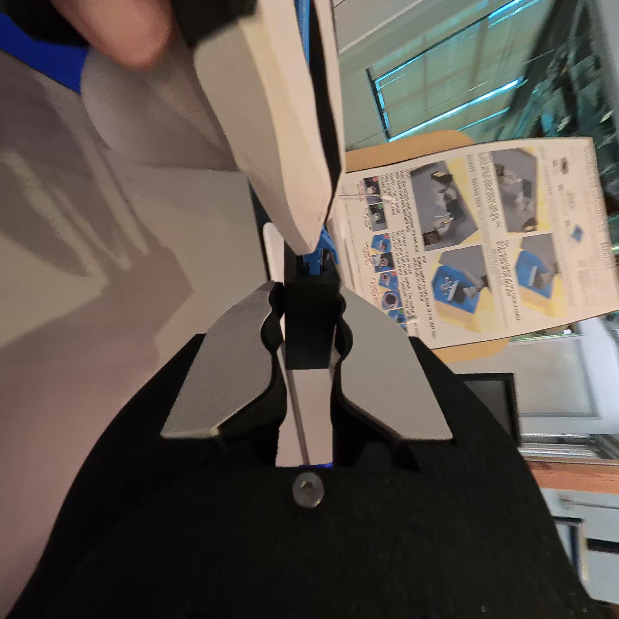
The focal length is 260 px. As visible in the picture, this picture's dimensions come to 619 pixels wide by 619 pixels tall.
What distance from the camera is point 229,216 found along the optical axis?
0.382m

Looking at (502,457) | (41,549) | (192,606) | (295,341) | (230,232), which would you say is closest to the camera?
(192,606)

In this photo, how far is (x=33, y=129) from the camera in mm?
195

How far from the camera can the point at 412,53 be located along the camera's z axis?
10.707 feet

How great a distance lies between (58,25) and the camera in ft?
0.191

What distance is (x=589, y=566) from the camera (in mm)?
3623

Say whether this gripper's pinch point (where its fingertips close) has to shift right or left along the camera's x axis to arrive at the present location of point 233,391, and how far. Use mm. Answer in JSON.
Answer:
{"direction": "left", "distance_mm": 20}

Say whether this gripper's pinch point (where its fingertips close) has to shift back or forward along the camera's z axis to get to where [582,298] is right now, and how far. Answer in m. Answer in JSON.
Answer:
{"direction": "forward", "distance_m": 0.255}

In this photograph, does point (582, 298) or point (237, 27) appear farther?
point (582, 298)

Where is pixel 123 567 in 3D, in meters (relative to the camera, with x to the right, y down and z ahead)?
(-0.028, 0.039, 0.039)

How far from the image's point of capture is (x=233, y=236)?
1.258 feet

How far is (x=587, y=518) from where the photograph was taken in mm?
3591

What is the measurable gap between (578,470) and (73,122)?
335.1 centimetres

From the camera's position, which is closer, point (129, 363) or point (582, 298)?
point (129, 363)

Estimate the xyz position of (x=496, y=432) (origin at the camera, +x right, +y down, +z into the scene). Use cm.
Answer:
(4.5, 3.0, 6.3)

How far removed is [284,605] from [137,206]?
0.313 metres

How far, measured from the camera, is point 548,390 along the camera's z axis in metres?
3.226

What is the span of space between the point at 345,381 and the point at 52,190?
266 mm

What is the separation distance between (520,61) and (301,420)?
5.768 m

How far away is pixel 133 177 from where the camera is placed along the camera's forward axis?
25.9 centimetres

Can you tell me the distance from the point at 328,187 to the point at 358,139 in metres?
5.445

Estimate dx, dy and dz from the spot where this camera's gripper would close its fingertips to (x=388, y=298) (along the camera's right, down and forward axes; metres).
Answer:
(0.118, -0.007, 0.244)

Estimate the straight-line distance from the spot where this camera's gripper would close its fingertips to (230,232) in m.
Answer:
0.280

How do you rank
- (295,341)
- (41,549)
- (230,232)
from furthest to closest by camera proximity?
(230,232) → (41,549) → (295,341)

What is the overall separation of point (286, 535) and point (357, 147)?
18.743 ft

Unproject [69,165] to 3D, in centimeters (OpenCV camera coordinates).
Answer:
(-19.6, -11.8, 21.2)

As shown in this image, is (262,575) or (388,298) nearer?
(262,575)
